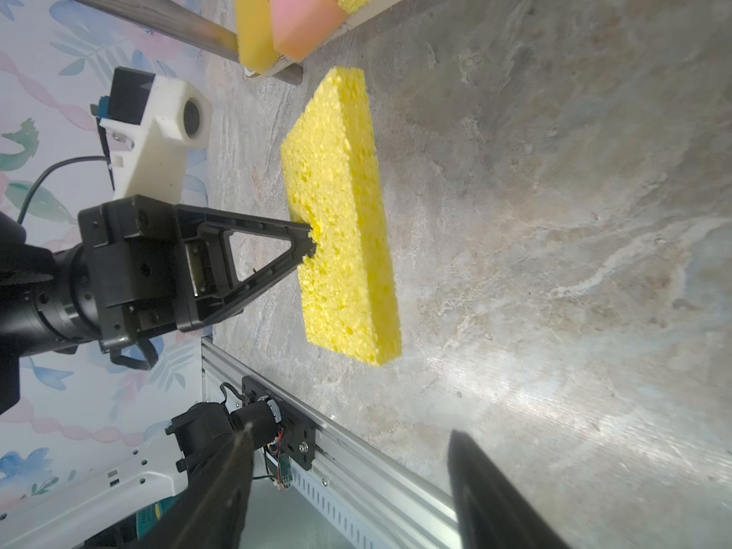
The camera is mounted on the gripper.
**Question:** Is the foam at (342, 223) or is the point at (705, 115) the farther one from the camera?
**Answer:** The point at (705, 115) is the farther one.

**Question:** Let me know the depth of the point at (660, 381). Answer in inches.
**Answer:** The camera is 7.8in from the point at (660, 381).

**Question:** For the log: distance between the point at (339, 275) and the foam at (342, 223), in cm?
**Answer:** Best guess: 2.5cm.

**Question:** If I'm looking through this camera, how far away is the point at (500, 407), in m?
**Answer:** Estimated at 0.262m.

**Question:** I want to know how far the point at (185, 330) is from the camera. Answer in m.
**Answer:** The camera is 0.167m from the point at (185, 330).

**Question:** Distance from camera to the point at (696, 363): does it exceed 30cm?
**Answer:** No

